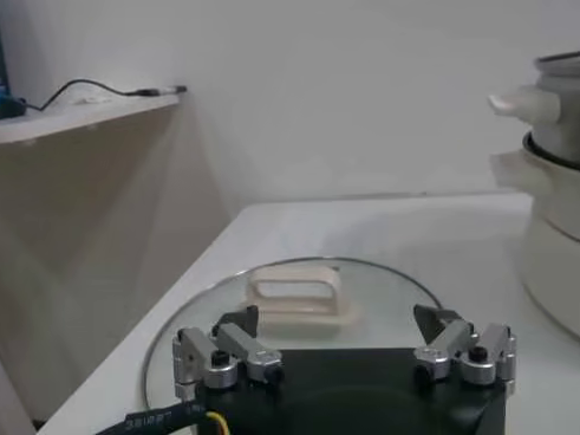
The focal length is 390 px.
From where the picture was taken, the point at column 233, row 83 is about 67cm away.
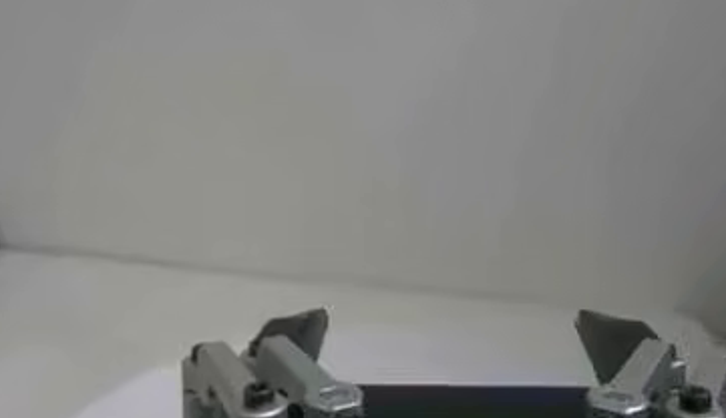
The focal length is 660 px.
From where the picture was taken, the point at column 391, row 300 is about 59cm away.
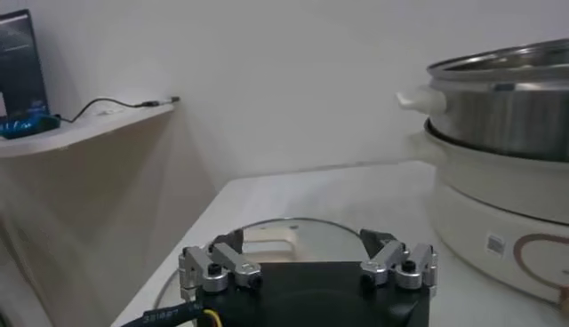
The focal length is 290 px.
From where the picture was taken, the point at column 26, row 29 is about 66cm away.
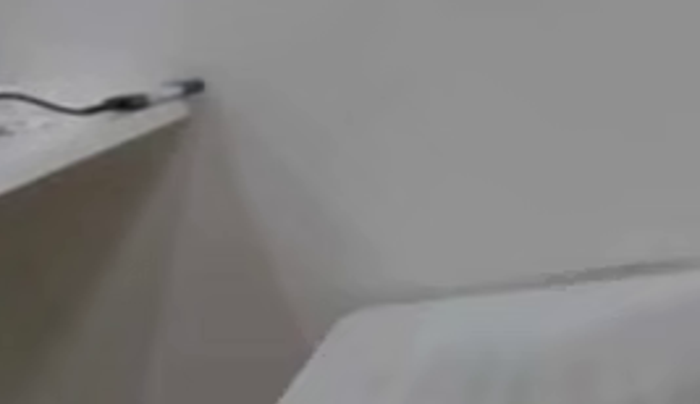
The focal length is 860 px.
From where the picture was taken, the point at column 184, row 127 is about 77cm away.
